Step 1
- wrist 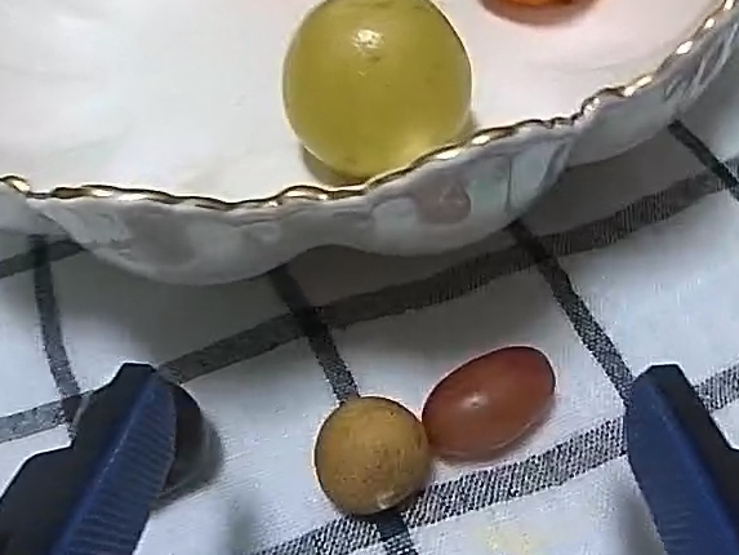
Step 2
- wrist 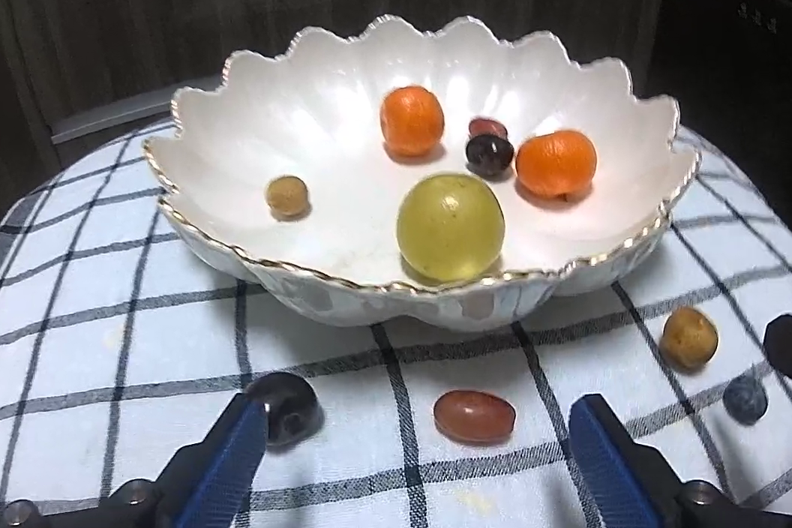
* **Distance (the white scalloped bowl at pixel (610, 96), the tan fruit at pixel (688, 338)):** 6.7 in
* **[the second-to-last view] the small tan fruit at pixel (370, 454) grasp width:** 0.9 in
